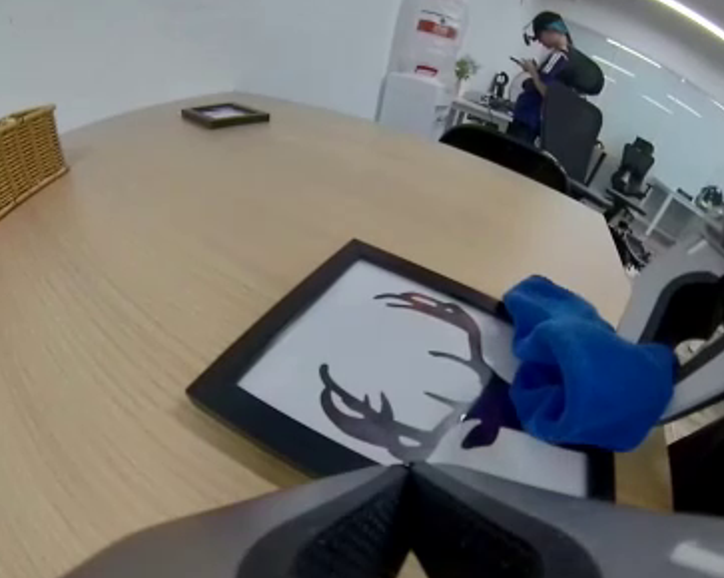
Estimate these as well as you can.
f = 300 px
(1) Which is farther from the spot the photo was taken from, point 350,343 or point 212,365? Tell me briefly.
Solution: Given point 350,343 and point 212,365, the farther one from the lens is point 350,343.
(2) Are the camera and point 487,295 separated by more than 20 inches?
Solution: no
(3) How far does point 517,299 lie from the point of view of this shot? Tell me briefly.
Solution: Point 517,299 lies at roughly 6.7 inches from the camera.
